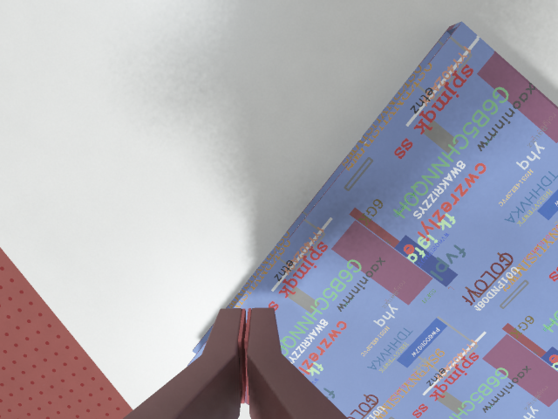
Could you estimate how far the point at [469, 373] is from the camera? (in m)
0.163
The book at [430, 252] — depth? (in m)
0.150
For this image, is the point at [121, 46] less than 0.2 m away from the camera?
yes
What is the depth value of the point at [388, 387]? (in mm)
165
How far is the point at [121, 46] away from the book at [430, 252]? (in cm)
13.0
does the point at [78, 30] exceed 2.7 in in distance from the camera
yes
